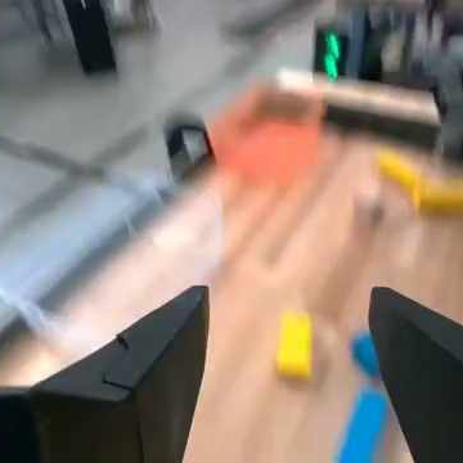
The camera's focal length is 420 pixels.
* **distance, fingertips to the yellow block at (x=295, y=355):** 277 millimeters
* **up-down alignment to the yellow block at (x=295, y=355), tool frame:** 172 millimeters down
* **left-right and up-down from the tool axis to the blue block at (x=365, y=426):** 73 millimeters right, 196 millimeters down
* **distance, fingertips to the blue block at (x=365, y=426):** 262 millimeters
